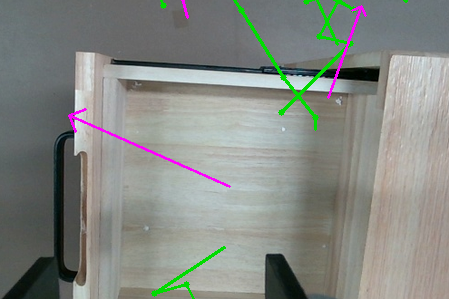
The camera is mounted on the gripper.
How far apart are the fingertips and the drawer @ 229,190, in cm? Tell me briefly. The distance separating the drawer @ 229,190 from the fingertips is 27.2cm.
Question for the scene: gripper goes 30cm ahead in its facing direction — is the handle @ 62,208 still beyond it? nope
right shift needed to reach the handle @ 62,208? nope
